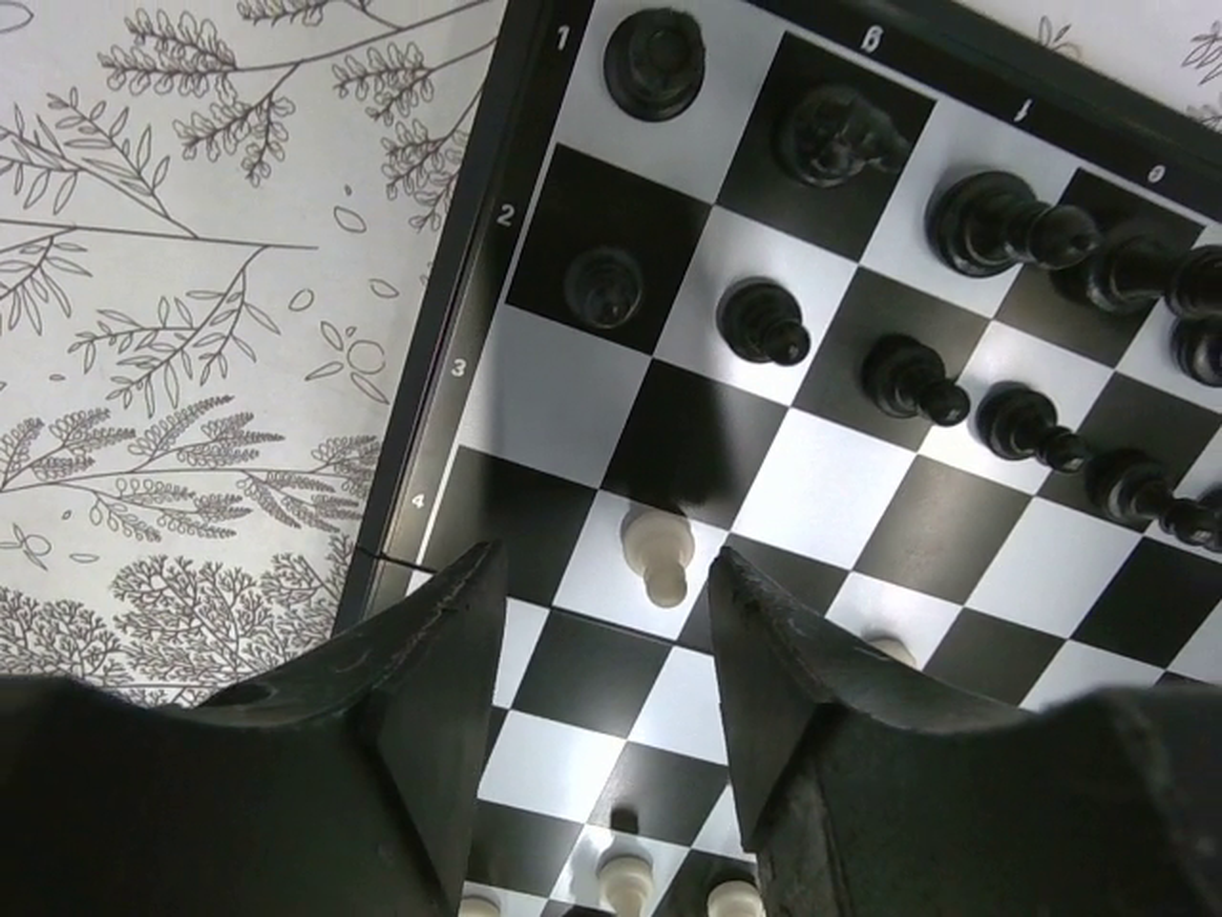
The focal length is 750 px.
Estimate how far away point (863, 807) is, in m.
0.059
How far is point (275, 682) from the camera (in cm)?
7.8
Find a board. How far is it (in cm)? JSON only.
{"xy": [541, 428], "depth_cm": 15.7}
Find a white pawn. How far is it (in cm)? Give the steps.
Position in the image: (659, 545)
Endpoints: (627, 558), (692, 558)
Apparent span = 692 - 627 = 65 px
Actual span ~ 1.4 cm
Depth = focal length * actual span / apparent span = 750 * 1.4 / 65 = 16.2 cm
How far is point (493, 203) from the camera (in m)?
0.138
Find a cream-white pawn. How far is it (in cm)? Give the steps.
Position in the image: (625, 877)
Endpoints: (600, 886), (653, 886)
Apparent span = 653 - 600 = 53 px
Actual span ~ 1.5 cm
Depth = focal length * actual span / apparent span = 750 * 1.5 / 53 = 21.2 cm
